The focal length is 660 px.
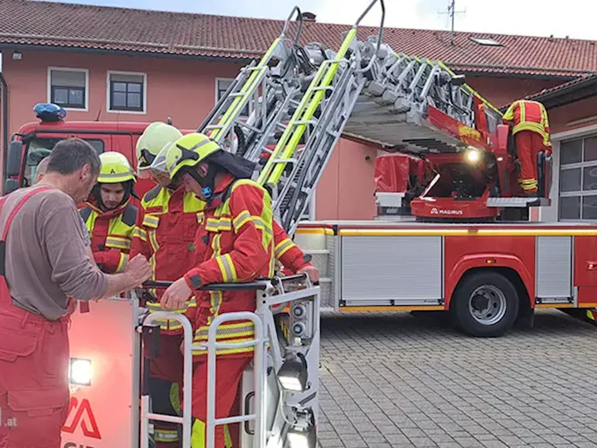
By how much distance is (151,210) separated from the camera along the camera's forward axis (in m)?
3.57

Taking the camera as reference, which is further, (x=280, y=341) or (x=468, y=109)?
(x=468, y=109)

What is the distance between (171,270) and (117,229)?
627mm

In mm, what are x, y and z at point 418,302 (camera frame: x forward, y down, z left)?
(7967, 933, -1436)

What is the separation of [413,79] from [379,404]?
3647 mm

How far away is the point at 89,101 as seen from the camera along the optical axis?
17.9m

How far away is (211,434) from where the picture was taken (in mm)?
2864

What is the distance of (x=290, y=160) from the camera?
5678 mm

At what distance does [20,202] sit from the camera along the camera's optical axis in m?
2.61

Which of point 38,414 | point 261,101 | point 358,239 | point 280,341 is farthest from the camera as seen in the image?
point 358,239

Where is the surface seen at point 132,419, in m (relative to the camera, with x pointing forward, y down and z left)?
(2.96, 0.88, 0.75)

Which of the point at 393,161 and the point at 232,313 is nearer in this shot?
the point at 232,313

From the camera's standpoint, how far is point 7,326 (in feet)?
8.28

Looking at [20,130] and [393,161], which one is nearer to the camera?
[20,130]

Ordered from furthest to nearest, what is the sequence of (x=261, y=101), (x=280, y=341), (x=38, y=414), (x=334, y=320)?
1. (x=334, y=320)
2. (x=261, y=101)
3. (x=280, y=341)
4. (x=38, y=414)

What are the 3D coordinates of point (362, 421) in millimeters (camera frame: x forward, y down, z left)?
(4902, 1458, -474)

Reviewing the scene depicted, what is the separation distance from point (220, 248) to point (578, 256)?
21.0 ft

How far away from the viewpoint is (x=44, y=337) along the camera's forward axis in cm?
258

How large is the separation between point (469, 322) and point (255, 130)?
3747mm

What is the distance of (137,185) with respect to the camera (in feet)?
21.5

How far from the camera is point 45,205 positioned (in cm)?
258

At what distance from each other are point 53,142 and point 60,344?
4894 millimetres

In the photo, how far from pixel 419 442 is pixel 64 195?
300 cm
